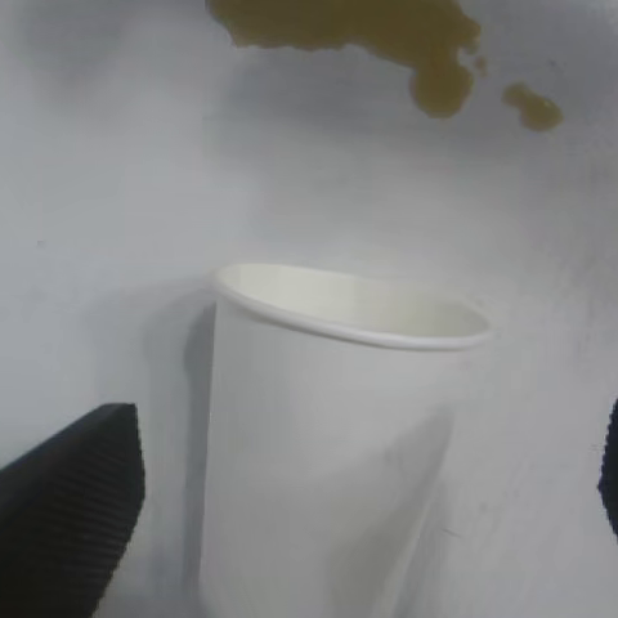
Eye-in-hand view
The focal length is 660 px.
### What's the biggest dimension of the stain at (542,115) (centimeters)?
Around 2 cm

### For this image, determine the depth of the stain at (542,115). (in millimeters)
Around 205 mm

